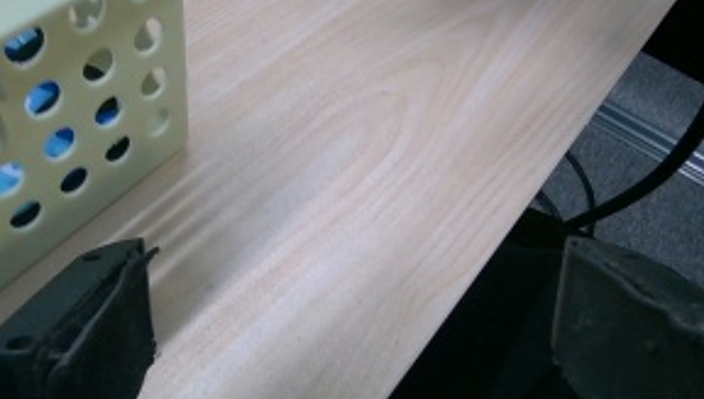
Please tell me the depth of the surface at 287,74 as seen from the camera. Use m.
0.208 meters
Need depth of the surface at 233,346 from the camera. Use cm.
14.0 centimeters
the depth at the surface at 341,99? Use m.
0.205 meters
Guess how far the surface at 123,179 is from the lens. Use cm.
15.4 centimeters
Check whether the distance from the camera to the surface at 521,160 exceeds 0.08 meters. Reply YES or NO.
YES
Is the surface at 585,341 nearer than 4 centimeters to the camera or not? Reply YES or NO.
NO
